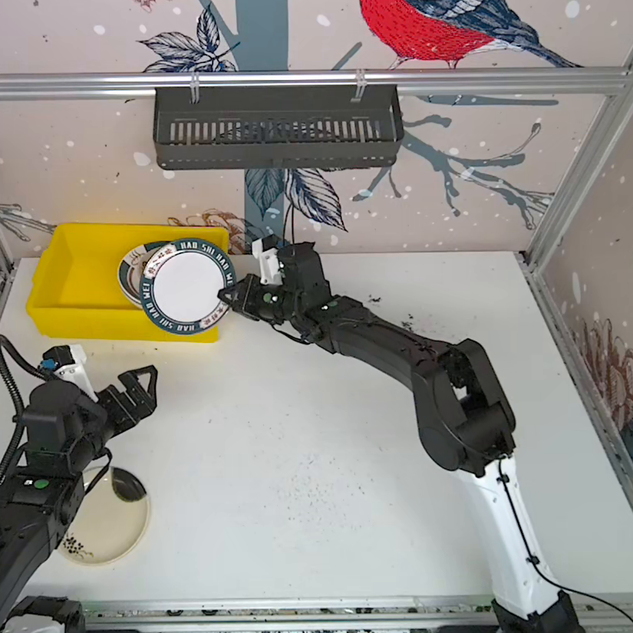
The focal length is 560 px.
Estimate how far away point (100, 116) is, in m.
1.044
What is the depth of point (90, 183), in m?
1.150
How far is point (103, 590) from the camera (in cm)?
80.9
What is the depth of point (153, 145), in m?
0.907
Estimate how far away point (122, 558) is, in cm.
82.6
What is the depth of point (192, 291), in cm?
103.3
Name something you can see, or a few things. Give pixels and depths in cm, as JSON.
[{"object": "black hanging basket", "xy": [196, 126], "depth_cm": 97.2}]
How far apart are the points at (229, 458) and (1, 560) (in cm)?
46.8
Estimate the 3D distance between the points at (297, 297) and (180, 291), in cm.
27.5
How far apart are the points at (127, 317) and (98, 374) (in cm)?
31.9
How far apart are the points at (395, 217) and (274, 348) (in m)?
0.491
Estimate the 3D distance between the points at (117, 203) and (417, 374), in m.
0.786
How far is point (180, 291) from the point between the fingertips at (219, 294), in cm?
7.6
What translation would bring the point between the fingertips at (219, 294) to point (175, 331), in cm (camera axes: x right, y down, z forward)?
-7.8, 6.6, -0.8
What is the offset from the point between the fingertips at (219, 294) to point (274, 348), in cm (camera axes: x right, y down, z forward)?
9.5, 9.3, -8.0
